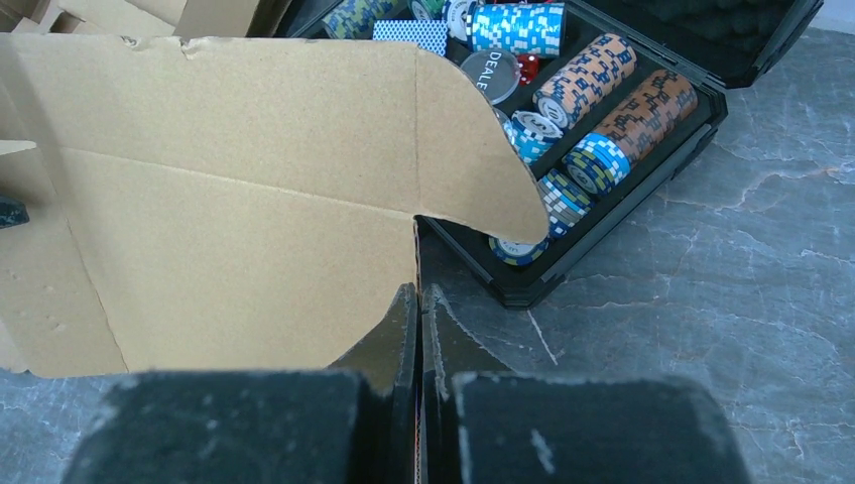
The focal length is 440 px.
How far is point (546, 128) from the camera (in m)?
0.313
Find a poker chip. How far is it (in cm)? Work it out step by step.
Location: (517, 254)
Endpoints: (492, 250), (542, 253)
Size in the image = √((542 − 492)² + (253 − 250)²) = 50 px
Real size ≈ 3.3 cm
Depth = focal length × real size ÷ size in the image = 440 × 3.3 ÷ 50 = 29.0 cm
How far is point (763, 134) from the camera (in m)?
0.329
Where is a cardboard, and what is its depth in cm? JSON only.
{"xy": [227, 180], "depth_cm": 19.3}
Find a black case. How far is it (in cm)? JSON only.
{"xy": [717, 39], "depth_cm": 29.1}
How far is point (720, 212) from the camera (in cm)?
32.0
